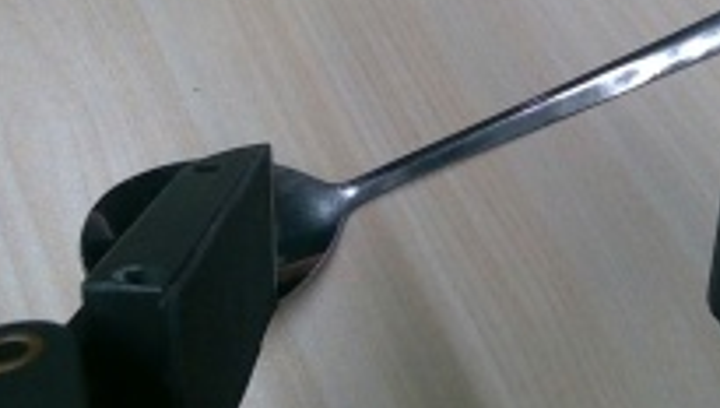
(1) Estimate depth: pixel (662, 219).
Solution: approximately 0.162 m
(2) What depth does the camera see pixel (282, 349) at?
Solution: approximately 0.160 m
(3) Work out how far pixel (307, 364) is from the camera's viewpoint.
Solution: approximately 0.159 m
